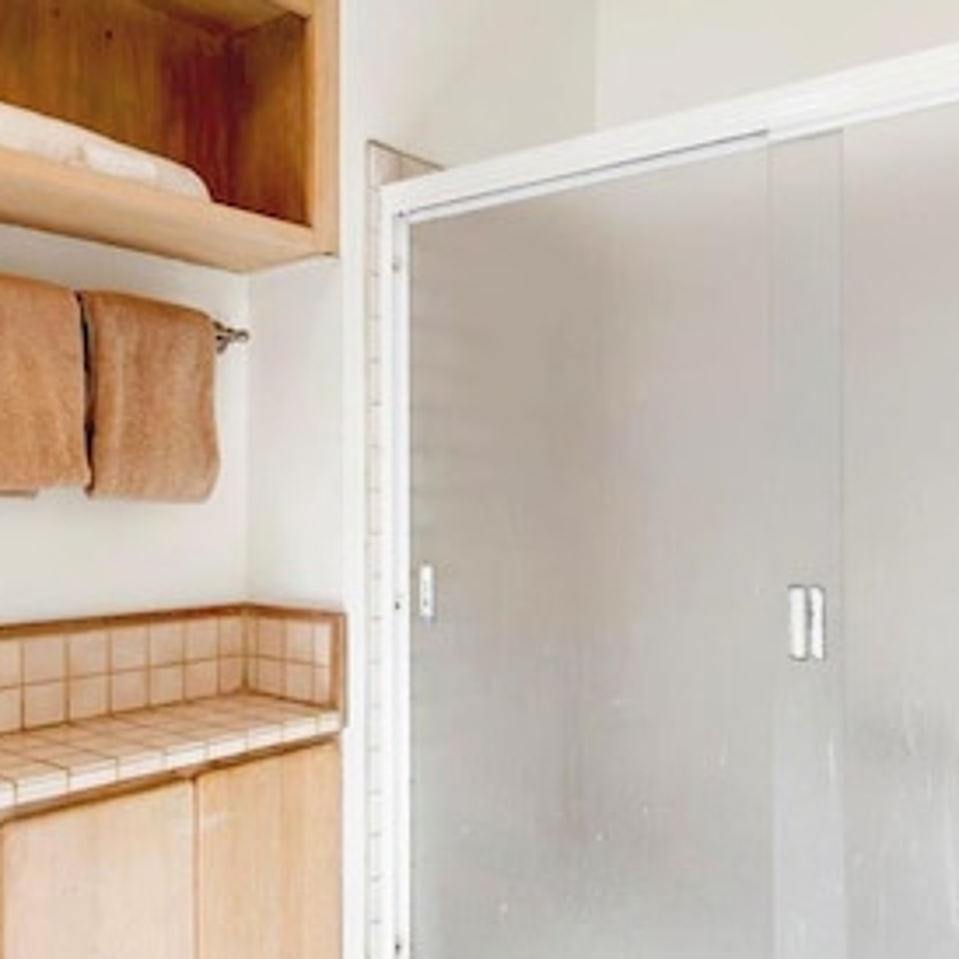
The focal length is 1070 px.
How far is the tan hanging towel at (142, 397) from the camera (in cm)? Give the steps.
Endpoints: (150, 298), (150, 502)
Actual span ~ 33.0 cm
Span in the image = 502 - 298 = 204 px
Depth = focal length * actual span / span in the image = 1070 * 33.0 / 204 = 173.1 cm
